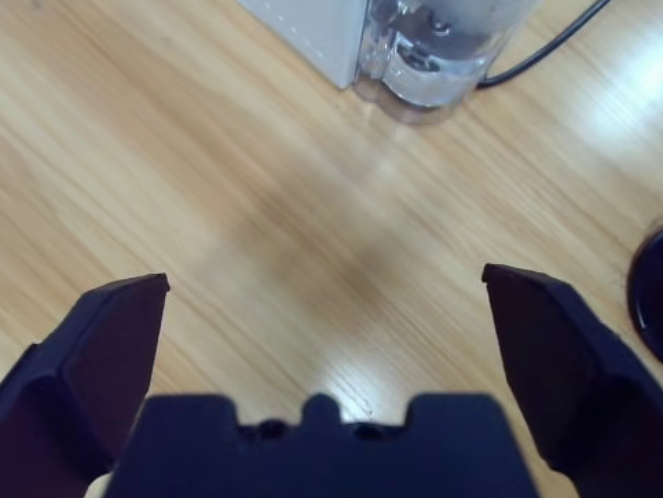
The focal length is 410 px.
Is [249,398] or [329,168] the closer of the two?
[249,398]

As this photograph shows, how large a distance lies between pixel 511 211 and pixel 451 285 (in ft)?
0.22

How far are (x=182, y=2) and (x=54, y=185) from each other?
158 mm

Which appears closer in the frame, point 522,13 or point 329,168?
point 522,13

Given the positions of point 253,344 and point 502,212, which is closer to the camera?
point 253,344

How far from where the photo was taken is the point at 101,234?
0.27 m

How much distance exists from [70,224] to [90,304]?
0.22 meters

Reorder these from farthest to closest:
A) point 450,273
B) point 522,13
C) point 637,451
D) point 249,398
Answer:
point 450,273 → point 249,398 → point 522,13 → point 637,451

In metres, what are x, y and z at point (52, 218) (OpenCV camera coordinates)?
(-0.186, -0.021, 0.272)

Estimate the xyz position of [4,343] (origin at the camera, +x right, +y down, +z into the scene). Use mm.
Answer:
(-212, 61, 253)

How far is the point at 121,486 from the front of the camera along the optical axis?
0.04 metres

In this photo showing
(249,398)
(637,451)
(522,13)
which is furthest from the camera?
(249,398)

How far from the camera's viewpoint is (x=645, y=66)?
1.049ft

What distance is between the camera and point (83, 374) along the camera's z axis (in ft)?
0.25

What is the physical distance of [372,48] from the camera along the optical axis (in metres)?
0.26

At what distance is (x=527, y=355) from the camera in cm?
10.1

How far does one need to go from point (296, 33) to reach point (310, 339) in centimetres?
20.1

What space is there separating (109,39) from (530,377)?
0.34 m

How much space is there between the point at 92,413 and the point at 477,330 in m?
0.24

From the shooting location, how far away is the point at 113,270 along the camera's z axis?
26.7cm

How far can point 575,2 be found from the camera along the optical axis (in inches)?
12.86

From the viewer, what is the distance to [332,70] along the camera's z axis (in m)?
0.29

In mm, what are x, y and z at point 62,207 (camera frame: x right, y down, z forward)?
(-180, -28, 274)
